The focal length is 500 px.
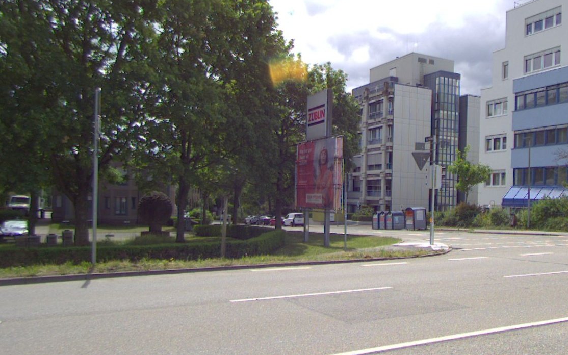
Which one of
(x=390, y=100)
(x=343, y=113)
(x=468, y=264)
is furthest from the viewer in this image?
(x=390, y=100)

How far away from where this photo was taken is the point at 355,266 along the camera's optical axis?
11735 millimetres

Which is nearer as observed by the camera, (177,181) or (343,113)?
(177,181)

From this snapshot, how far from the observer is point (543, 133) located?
45.8m

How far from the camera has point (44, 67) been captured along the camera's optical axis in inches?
661

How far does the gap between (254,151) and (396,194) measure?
154 feet

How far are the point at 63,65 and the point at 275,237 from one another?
32.3ft

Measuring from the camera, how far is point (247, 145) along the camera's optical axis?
26.5m

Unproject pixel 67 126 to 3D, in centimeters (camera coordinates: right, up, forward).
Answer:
(-693, 154, 1696)

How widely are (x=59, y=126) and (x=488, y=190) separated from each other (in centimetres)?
4641

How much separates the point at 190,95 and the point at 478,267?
11.5m

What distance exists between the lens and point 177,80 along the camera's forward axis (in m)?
17.9

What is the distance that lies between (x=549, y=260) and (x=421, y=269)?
4.18 metres

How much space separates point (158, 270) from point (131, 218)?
41.2 meters

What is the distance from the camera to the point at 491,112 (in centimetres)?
5306

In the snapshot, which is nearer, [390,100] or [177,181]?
[177,181]

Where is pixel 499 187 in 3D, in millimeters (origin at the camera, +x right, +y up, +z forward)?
(22808, -994, 51295)

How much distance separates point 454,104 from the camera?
71.2 m

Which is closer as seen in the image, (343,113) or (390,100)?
(343,113)

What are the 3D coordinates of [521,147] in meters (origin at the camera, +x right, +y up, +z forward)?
(23.48, 2.92, 47.82)

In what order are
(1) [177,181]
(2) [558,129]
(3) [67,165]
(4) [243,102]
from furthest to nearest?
(2) [558,129]
(1) [177,181]
(4) [243,102]
(3) [67,165]

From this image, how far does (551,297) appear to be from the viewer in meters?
7.38

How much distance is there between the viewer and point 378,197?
6722 cm
